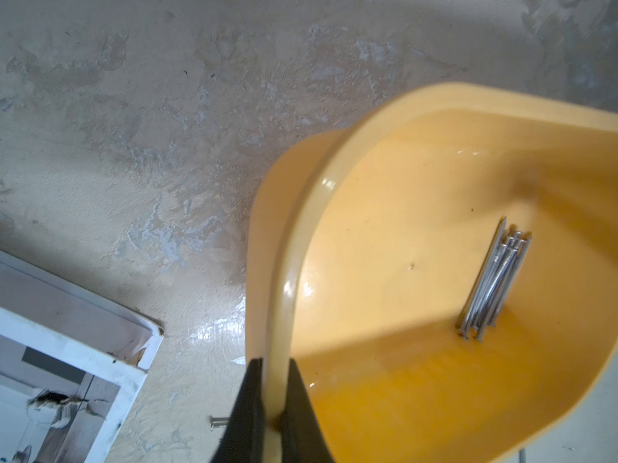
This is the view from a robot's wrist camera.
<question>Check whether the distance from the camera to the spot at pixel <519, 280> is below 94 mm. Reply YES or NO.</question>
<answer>NO.</answer>
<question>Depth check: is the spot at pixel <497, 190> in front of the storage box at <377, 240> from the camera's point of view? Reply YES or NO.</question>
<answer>NO.</answer>
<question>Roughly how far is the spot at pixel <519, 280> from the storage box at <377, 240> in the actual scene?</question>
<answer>Measured point to point, the spot at pixel <519, 280> and the storage box at <377, 240> are 142 mm apart.</answer>
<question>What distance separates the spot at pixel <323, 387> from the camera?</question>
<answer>In this image, the depth of the spot at pixel <323, 387> is roughly 175 mm.</answer>
